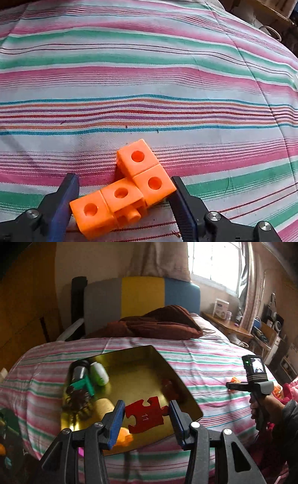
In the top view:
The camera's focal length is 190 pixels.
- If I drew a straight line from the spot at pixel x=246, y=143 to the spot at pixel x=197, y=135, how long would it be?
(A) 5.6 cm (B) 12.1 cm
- (A)
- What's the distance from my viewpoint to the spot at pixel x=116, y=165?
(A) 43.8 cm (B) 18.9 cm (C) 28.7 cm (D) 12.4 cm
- (D)
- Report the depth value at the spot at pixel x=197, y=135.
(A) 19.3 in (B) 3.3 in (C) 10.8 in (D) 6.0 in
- (D)
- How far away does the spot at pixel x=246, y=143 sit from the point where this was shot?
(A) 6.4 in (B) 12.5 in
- (A)
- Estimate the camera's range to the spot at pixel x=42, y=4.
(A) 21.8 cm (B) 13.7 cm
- (A)
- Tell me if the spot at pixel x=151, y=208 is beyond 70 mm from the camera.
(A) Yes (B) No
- (A)
